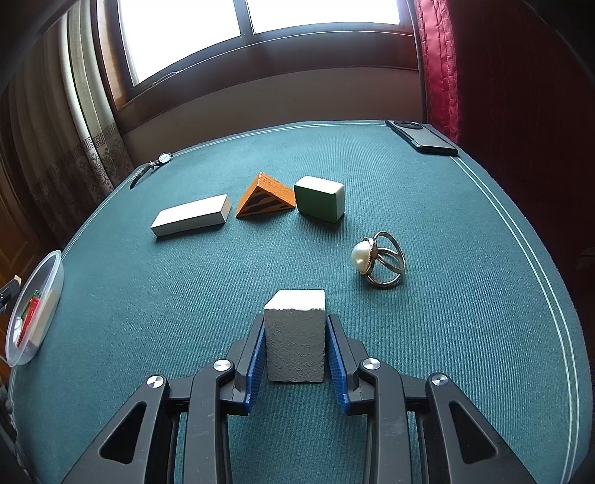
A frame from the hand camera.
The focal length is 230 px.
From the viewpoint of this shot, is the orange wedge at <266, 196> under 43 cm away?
Yes.

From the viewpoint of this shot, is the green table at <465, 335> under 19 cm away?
Yes.

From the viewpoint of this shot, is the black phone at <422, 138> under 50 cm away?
Yes.

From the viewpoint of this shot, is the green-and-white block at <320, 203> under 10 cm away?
No.

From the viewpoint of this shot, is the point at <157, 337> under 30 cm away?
Yes.

